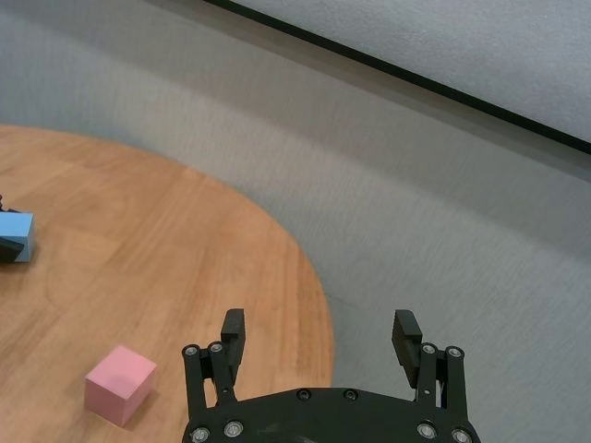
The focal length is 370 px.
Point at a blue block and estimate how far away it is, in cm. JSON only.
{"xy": [15, 223], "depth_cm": 31.1}
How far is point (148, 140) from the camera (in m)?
0.596
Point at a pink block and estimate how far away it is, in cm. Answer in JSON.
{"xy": [117, 387], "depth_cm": 22.1}
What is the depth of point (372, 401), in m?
0.107
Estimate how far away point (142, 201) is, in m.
0.461
